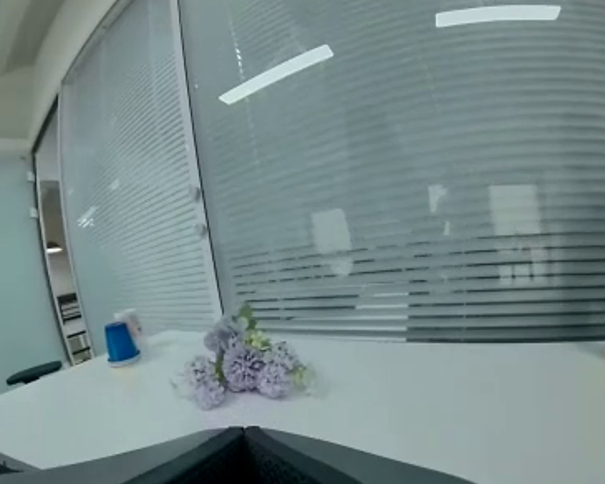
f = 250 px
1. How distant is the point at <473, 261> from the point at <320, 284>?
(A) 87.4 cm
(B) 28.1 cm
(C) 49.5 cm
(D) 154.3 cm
(B) 28.1 cm
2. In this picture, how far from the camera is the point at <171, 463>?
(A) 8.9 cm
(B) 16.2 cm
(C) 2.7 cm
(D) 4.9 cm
(D) 4.9 cm
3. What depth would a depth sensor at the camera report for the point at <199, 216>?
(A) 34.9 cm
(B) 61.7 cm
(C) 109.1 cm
(B) 61.7 cm
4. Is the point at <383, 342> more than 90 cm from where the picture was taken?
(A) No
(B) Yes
(A) No
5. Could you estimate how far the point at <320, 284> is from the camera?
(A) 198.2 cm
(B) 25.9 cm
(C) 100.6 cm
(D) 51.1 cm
(D) 51.1 cm
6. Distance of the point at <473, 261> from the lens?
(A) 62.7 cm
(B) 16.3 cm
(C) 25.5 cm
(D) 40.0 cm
(D) 40.0 cm
